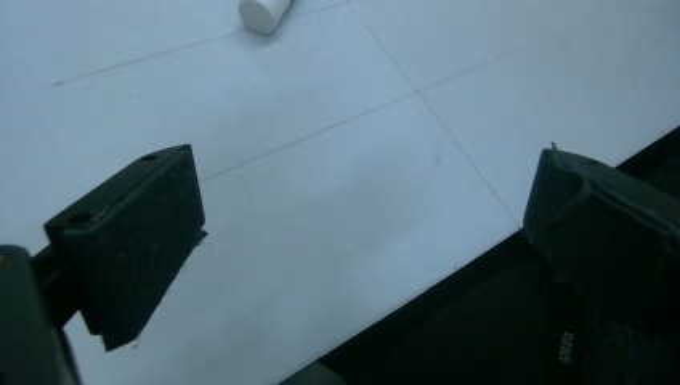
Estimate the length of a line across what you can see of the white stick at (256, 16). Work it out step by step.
Actual span ≈ 2.6 cm
Endpoints: (241, 16), (281, 16)
Apparent span = 281 − 241 = 40 px
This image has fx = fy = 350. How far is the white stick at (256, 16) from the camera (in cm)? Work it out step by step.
Distance = focal length × actual span ÷ apparent span = 350 × 2.6 ÷ 40 = 22.8 cm
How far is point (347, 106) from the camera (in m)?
0.220
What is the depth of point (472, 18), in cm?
27.3
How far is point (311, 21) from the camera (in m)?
0.246
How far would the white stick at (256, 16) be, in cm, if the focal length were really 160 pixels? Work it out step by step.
Distance = focal length × actual span ÷ apparent span = 160 × 2.6 ÷ 40 = 10.4 cm
